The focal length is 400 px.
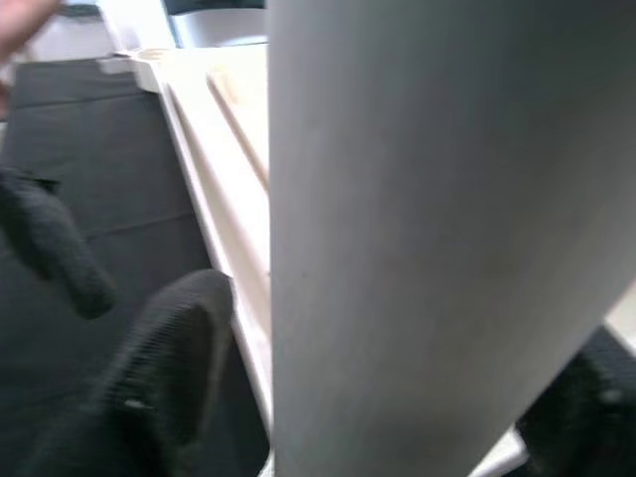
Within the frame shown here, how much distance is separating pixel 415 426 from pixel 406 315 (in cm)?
1.9

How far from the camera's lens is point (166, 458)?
0.061m

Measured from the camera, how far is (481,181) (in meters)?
0.046

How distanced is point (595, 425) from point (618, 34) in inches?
2.20

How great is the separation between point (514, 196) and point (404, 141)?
0.014 metres

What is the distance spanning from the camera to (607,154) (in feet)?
0.144

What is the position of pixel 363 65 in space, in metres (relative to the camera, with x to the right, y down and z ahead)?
(0.005, -0.019, 0.044)

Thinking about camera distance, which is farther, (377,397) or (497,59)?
(377,397)

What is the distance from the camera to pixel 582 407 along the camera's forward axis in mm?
64

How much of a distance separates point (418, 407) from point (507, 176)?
38 millimetres

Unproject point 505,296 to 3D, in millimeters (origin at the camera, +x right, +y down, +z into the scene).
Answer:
(26, 9, 55)

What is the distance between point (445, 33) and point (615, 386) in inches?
2.32

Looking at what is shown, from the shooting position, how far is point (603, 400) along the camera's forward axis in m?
0.062

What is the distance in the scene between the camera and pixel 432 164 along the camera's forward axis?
0.152 feet

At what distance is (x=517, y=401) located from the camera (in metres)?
0.066

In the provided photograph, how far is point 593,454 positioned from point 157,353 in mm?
69

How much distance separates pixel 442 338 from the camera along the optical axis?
2.32 inches

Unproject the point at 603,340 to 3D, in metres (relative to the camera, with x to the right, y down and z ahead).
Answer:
(0.048, 0.018, 0.067)

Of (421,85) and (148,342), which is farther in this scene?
(148,342)

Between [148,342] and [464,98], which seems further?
[148,342]

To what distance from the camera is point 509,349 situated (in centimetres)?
6.0
